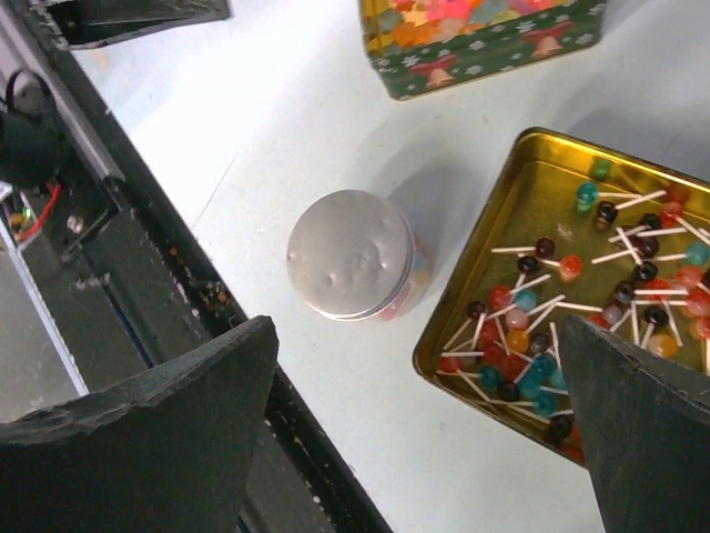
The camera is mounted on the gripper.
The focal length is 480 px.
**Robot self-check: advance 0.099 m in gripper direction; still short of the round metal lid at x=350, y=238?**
Yes

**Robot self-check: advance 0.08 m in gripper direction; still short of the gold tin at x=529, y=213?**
Yes

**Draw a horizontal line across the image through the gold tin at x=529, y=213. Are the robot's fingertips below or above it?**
Below

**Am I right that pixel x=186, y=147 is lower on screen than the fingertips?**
No

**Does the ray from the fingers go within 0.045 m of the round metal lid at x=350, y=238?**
No

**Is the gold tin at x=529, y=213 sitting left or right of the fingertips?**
Right

